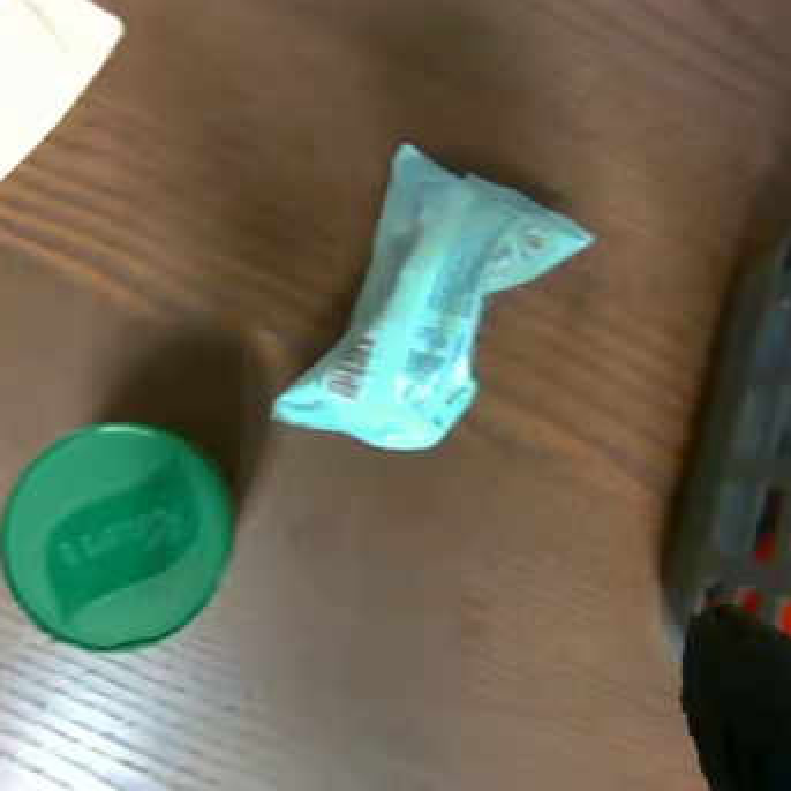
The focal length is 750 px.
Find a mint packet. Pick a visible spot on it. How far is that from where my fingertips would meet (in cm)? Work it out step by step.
Where the fingertips would meet: at (310, 642), depth: about 9.5 cm
Mint packet: at (469, 238), depth: about 26.8 cm
Ahead = object depth - fingertip depth = 26.8 - 9.5 = 17.3 cm
Right of the fingertips: about 5.5 cm
Down from the fingertips: about -8.3 cm
Straight-line distance = sqrt(ahead^2 + right^2 + down^2) = sqrt(17.3^2 + 5.5^2 + (-8.3)^2) = 20.0 cm
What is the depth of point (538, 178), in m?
0.330
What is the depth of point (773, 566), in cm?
23.4
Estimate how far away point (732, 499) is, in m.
0.270
